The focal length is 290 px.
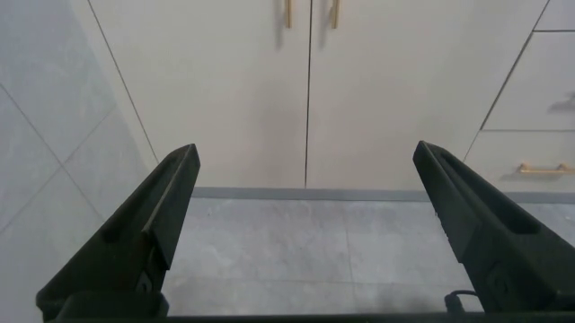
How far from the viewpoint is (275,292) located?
74.1 centimetres

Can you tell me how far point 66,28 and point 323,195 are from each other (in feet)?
2.51

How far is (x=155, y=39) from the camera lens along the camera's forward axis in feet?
1.83

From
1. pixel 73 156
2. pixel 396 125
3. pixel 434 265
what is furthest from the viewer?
pixel 434 265

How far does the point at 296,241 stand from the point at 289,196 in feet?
0.54

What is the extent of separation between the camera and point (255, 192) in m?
0.95

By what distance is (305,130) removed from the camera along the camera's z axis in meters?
0.69

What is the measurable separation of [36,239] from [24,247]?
21 millimetres

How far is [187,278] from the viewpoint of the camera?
2.533 feet

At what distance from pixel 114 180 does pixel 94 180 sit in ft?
0.20

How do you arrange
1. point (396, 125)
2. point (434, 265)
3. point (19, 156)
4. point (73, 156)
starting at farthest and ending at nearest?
1. point (434, 265)
2. point (396, 125)
3. point (73, 156)
4. point (19, 156)

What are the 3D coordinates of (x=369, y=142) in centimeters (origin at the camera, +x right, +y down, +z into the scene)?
(20.3, -5.8, 71.3)

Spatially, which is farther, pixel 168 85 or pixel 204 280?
pixel 204 280

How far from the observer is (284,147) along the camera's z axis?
0.74 meters

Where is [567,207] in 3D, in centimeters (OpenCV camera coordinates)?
(88.1, 13.3, 89.4)

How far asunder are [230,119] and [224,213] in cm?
36.2

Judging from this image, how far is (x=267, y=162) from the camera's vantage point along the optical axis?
2.545 ft

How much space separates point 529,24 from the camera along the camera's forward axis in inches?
20.16

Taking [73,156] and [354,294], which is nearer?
[73,156]

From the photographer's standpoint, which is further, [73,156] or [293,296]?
[293,296]

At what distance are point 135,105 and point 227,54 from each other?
265 mm

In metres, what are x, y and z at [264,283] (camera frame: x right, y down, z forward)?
(-0.061, 0.310, 0.759)

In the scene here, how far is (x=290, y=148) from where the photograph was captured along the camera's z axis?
0.74 m
